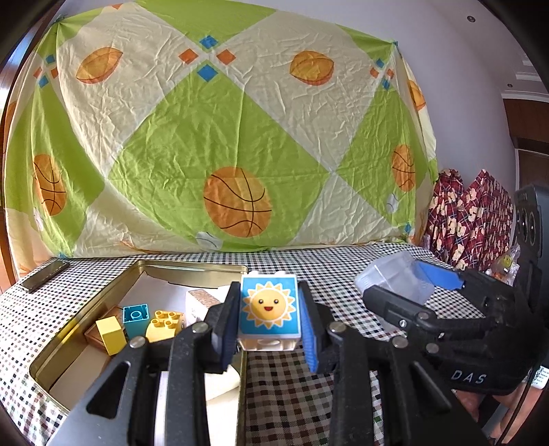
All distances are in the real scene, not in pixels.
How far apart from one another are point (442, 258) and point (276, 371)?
0.774 metres

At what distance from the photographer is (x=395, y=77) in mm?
485

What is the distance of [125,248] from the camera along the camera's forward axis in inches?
16.86

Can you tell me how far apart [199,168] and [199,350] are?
40.9 cm

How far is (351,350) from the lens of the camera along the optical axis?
6.3 centimetres

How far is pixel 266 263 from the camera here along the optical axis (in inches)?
18.09

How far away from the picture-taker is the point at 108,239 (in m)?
0.402

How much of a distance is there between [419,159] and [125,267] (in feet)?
3.235

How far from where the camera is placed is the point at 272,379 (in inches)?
6.86

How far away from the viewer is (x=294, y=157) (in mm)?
467

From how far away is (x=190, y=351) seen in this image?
62mm

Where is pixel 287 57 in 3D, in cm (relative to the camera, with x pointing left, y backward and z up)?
(-4.9, -39.2, 45.2)

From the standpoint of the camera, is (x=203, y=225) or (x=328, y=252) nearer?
(x=203, y=225)

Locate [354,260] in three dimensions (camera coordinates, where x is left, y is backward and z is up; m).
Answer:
(-0.215, -0.491, -0.064)

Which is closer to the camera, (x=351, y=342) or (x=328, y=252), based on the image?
(x=351, y=342)

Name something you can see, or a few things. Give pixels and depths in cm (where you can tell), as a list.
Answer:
- yellow studded brick (164, 324): 18.4 cm
- checked tablecloth (302, 388): 16.3 cm
- gold metal tin (79, 316)
- blue panel (268, 305): 10.4 cm
- yellow cube (111, 335): 14.4 cm

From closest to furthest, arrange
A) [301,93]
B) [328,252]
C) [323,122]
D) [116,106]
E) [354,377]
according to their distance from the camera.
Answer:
[354,377], [116,106], [301,93], [323,122], [328,252]

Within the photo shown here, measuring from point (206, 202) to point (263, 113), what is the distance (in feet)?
0.791
